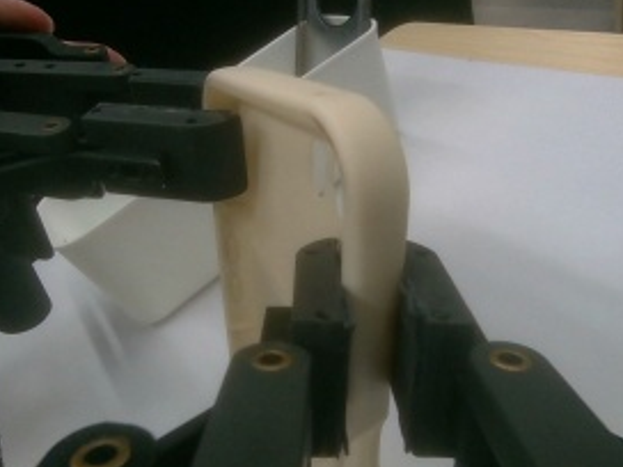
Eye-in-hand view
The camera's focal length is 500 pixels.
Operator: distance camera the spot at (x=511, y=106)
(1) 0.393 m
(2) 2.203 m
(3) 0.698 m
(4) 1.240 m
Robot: (1) 0.393 m
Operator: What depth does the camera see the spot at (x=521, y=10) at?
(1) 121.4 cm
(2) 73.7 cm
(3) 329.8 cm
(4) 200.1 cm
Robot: (4) 200.1 cm
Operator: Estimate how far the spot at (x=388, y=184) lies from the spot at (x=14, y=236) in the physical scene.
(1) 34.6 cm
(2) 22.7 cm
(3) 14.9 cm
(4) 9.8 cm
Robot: (3) 14.9 cm
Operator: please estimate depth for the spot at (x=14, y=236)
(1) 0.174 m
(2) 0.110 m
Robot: (1) 0.174 m
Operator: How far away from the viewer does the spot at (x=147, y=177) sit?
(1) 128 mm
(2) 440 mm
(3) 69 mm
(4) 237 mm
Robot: (1) 128 mm
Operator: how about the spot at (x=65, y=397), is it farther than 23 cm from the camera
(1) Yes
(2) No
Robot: (1) Yes
